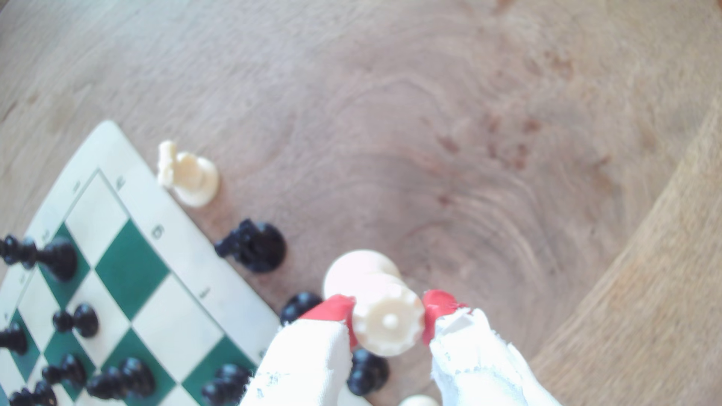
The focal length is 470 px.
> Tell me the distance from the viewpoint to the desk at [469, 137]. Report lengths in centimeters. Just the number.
19.9
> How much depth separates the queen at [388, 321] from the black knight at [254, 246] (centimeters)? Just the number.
6.3
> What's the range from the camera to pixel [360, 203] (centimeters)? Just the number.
19.5
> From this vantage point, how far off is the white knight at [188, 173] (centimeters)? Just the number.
17.7
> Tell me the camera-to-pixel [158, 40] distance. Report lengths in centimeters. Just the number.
21.6
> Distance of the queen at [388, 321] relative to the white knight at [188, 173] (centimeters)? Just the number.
11.4
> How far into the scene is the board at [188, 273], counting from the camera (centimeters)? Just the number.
19.1
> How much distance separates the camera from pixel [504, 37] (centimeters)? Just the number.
20.9
